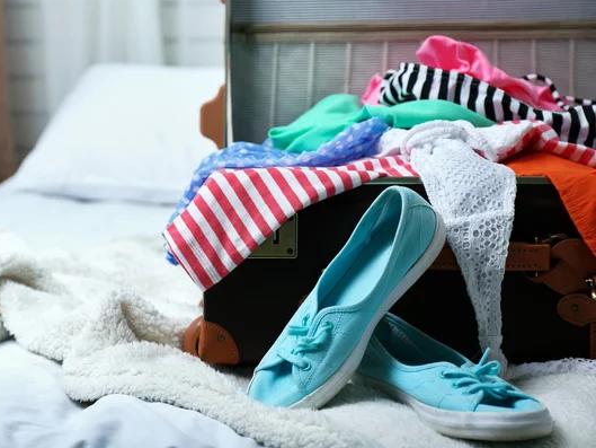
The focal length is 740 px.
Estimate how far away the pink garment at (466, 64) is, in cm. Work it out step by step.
Edges: (361, 100), (561, 108)
Physical size parallel to the image plane ~ 32.4 cm
Size in pixels = sqrt((561 - 361)**2 + (108 - 100)**2) = 200 px
Depth = focal length * physical size / size in pixels = 740 * 32.4 / 200 = 119.9 cm
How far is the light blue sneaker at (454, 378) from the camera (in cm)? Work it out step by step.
Edges: (363, 354), (552, 424)
Physical size parallel to the image plane ~ 19.2 cm
Size in pixels = sqrt((552 - 363)**2 + (424 - 354)**2) = 202 px
Depth = focal length * physical size / size in pixels = 740 * 19.2 / 202 = 70.3 cm
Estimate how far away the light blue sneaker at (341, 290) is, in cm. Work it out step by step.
Edges: (422, 197), (274, 406)
Physical size parallel to the image plane ~ 26.9 cm
Size in pixels = sqrt((422 - 274)**2 + (406 - 197)**2) = 256 px
Depth = focal length * physical size / size in pixels = 740 * 26.9 / 256 = 77.8 cm
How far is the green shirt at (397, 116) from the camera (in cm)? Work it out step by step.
Edges: (270, 143), (481, 115)
Physical size parallel to the image plane ~ 31.2 cm
Size in pixels = sqrt((481 - 270)**2 + (143 - 115)**2) = 213 px
Depth = focal length * physical size / size in pixels = 740 * 31.2 / 213 = 108.4 cm
